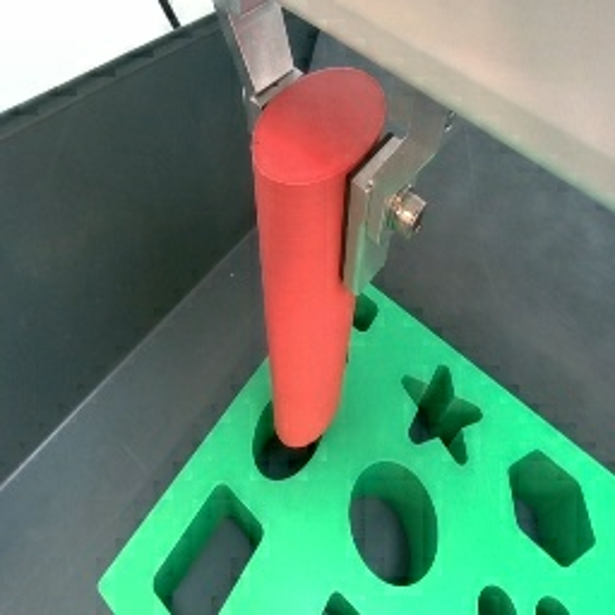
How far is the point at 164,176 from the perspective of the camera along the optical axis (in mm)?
294

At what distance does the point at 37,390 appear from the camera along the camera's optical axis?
0.844 ft

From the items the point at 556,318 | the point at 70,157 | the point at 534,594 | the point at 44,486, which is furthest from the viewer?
the point at 556,318

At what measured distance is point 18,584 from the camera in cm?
22.8

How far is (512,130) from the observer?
0.234ft

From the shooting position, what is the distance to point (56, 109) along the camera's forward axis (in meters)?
0.22

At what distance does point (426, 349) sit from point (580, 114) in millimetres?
230

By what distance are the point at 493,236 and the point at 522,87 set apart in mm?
283

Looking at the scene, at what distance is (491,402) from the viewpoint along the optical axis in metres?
0.27

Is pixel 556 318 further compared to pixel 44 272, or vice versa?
pixel 556 318

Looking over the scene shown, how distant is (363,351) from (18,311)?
23.0cm

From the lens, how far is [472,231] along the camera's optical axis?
0.33m

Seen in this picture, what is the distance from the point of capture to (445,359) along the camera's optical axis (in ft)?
0.92

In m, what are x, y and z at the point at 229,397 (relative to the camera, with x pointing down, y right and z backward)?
(0.055, -0.057, -0.302)

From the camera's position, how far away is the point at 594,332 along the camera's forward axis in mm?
294

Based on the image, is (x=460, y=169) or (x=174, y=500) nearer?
(x=174, y=500)

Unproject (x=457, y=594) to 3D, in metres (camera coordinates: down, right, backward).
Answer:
(0.119, 0.086, -0.204)

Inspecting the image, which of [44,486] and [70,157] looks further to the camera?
[44,486]

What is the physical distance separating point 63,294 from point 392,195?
240 millimetres

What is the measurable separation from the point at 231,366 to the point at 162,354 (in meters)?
0.06

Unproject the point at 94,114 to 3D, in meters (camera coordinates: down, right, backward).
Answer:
(-0.094, -0.133, -0.240)

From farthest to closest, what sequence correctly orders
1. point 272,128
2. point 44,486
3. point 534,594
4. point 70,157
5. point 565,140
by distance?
point 44,486, point 70,157, point 534,594, point 272,128, point 565,140

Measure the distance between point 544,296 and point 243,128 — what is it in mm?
282
